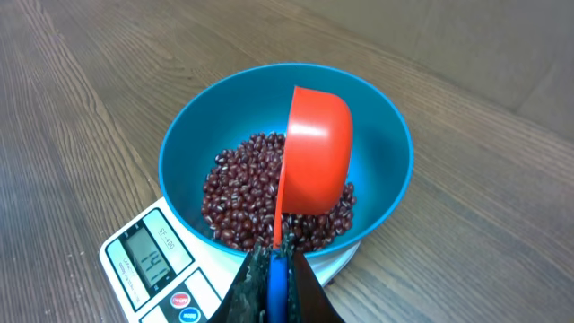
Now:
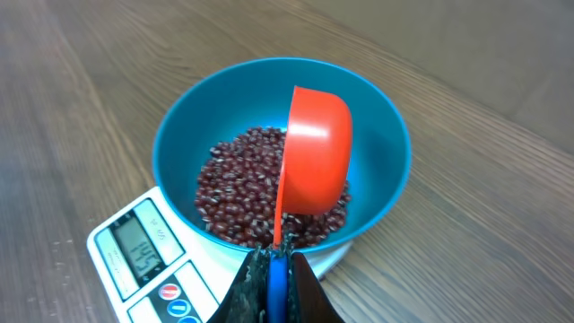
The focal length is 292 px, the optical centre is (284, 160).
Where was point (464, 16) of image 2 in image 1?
[463, 12]
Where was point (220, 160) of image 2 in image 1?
[225, 167]
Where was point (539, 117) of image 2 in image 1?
[546, 109]
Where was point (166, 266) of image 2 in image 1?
[176, 274]
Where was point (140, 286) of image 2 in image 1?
[151, 295]
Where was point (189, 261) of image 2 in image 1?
[198, 269]
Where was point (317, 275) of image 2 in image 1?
[323, 278]
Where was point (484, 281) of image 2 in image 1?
[496, 279]
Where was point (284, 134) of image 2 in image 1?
[286, 137]
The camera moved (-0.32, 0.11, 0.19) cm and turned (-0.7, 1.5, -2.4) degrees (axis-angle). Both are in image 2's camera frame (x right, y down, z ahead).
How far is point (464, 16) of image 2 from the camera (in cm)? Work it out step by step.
Match in image 1: (463, 12)
Lens distortion: small
With the camera's turn undone = (463, 12) rotated by (0.7, -1.5, 2.4) degrees = (460, 17)
Parallax in x = 460 - 464 = -4 px, too small to triangulate
Estimated depth ≈ 33.1 cm
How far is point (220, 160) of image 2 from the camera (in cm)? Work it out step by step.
Match in image 1: (225, 167)
Lens distortion: small
With the camera's turn undone = (225, 167) rotated by (0.7, -1.5, 2.4) degrees = (217, 161)
Parallax in x = 217 - 220 = -3 px, too small to triangulate
Estimated depth ≈ 24.0 cm
